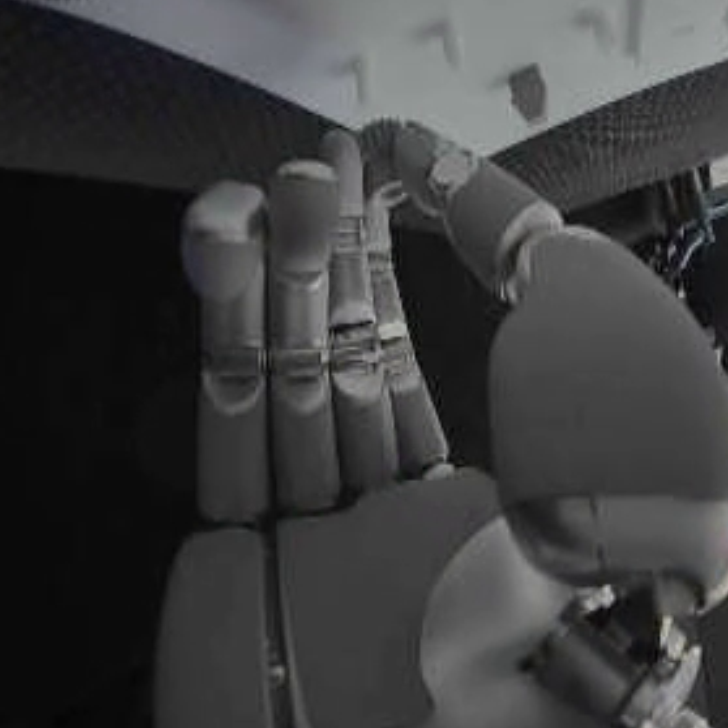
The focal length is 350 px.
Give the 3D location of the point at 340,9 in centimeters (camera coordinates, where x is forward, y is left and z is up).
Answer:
(10.0, 1.5, 10.0)

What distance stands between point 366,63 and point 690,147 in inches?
17.60

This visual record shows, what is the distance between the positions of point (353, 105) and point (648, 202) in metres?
1.26

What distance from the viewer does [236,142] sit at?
0.18 metres

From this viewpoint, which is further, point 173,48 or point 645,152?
point 645,152

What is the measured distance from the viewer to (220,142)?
0.17 metres

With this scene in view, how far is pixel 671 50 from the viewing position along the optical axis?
11.2cm

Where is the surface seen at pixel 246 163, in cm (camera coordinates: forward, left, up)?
(20.2, 7.8, 9.5)

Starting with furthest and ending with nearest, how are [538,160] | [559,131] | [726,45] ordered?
[538,160] → [559,131] → [726,45]

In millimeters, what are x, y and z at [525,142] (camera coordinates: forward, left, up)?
(237, -128, 143)

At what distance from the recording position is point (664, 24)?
3.53 inches

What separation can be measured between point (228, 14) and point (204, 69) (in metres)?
0.03

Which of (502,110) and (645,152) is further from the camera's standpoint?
(645,152)

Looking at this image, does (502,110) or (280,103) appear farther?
(502,110)

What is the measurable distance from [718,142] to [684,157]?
0.183 ft

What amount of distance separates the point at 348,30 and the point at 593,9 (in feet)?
0.36

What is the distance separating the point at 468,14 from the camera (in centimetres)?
10.5

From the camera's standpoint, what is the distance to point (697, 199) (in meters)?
0.60

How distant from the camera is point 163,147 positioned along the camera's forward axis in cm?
16.3

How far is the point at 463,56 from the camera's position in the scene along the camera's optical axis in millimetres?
130

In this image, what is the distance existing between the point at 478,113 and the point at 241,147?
145 mm

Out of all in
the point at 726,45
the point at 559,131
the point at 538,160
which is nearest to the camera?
the point at 726,45

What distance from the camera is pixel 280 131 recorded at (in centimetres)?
17.8
